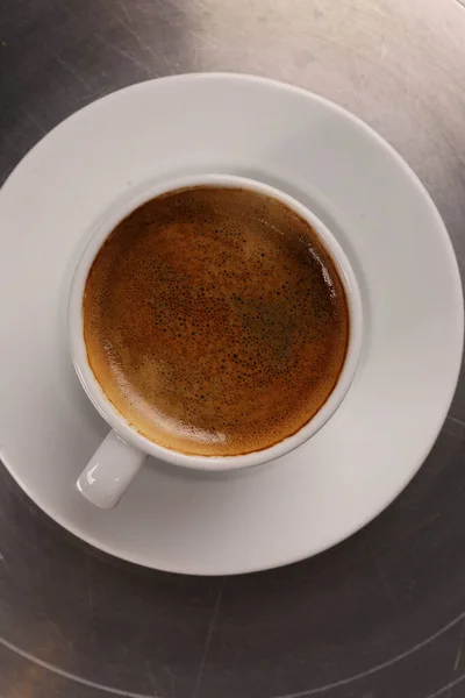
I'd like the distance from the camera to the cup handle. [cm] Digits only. 24.1
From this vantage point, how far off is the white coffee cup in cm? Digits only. 24.5
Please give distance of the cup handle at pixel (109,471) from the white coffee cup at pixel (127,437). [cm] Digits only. 0.9
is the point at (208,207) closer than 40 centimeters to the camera Yes.
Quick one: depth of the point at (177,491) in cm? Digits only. 26.9
